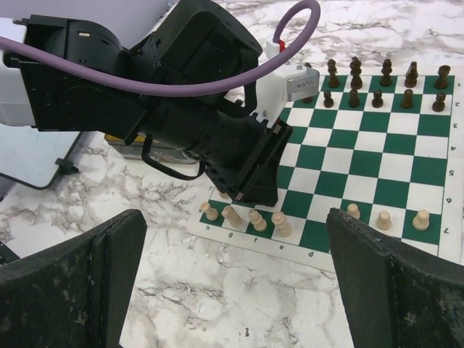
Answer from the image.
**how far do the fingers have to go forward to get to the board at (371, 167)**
around 19.1 centimeters

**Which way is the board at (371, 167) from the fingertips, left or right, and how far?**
right 17.0 centimeters

